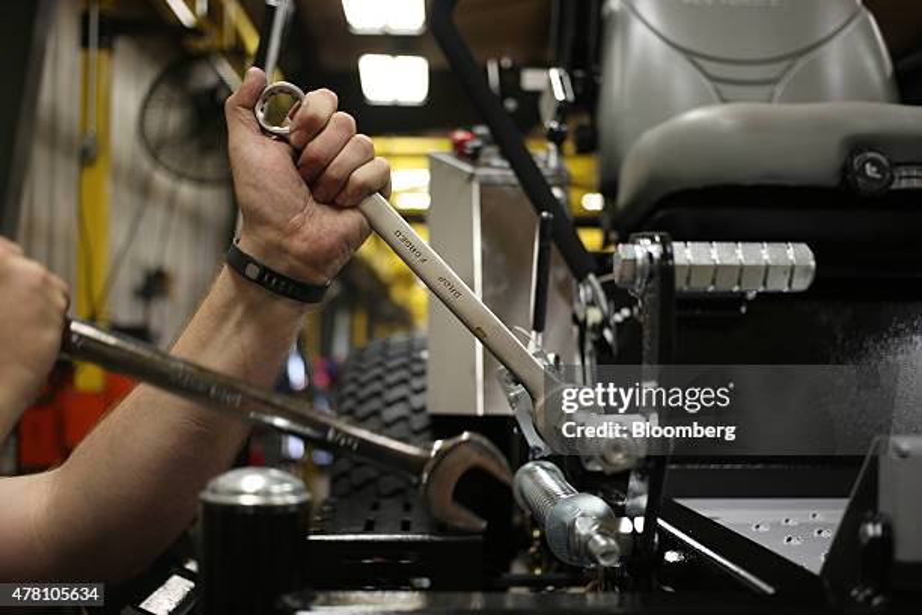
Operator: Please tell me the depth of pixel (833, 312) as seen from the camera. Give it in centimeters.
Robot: 109.7 cm.
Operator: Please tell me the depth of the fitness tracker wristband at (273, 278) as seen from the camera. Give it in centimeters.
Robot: 93.1 cm.
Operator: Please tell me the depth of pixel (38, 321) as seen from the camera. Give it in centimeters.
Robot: 72.4 cm.
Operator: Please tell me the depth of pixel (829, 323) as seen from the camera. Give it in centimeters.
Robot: 109.9 cm.
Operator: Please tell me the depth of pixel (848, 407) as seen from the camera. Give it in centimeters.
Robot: 103.4 cm.
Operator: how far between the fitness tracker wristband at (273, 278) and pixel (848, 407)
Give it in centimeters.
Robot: 40.7 cm.
